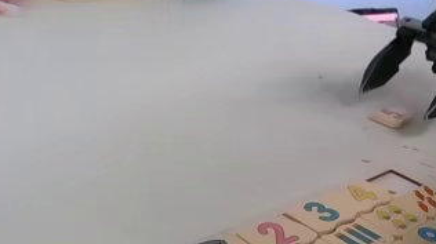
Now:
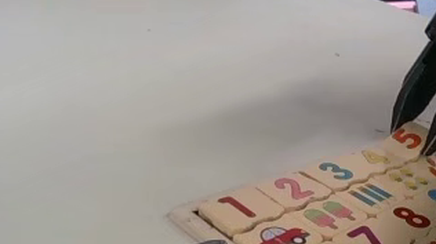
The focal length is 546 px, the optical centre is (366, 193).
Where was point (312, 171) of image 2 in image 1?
[296, 213]
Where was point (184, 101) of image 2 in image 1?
[161, 136]
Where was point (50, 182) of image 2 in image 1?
[17, 238]
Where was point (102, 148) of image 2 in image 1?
[74, 194]
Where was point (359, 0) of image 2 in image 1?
[338, 15]
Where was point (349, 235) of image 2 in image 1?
out of view
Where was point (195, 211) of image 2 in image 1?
out of view
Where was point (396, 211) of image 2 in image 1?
out of view
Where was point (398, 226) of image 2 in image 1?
out of view
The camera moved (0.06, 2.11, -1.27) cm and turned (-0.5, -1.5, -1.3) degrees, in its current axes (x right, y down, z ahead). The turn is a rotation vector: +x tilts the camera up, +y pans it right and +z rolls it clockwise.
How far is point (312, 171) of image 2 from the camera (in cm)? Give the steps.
Same point in image 1: (296, 213)
Lens distortion: small
Without the rotation = (296, 213) rotated by (0.5, 1.5, 1.3) degrees = (310, 207)
Shift in y = 207 - 171 = 36 px
Pixels from centre = 207 - 193 = 14 px
Depth = (focal length * move down - pixels from centre * move ahead) / shift = (546 * 2.11 - 14 * (-1.27)) / 36 = (1152.06 - (-17.78)) / 36 = 1169.84 / 36 = 32.5 cm
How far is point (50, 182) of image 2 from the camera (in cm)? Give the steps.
Same point in image 1: (17, 238)
Lens distortion: too large to triangulate
Depth by eye: about 27.1 cm
